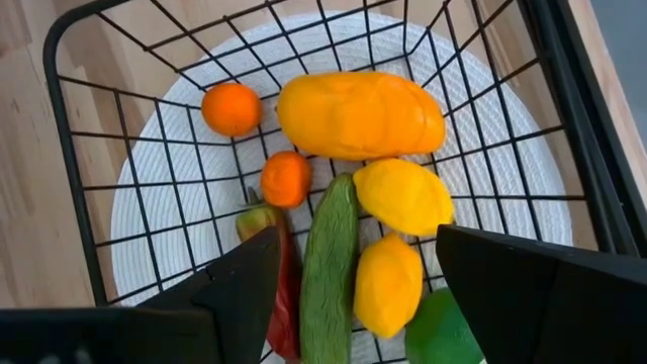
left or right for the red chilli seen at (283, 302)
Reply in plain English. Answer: The red chilli seen at (283, 302) is positioned to the gripper's left.
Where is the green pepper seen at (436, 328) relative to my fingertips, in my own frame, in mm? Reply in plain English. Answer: The gripper-frame move from the fingertips to the green pepper seen at (436, 328) is 59 mm right, 108 mm down and 70 mm forward.
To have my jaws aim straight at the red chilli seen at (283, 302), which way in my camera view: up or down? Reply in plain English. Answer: For the jaws to point directly at the red chilli seen at (283, 302), the camera frame direction is down.
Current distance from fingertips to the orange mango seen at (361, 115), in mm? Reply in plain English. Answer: The Euclidean distance from the gripper fingertips to the orange mango seen at (361, 115) is 114 mm.
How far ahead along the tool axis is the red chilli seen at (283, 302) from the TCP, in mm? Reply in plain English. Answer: The along-axis distance from the fingertips to the red chilli seen at (283, 302) works out to 97 mm.
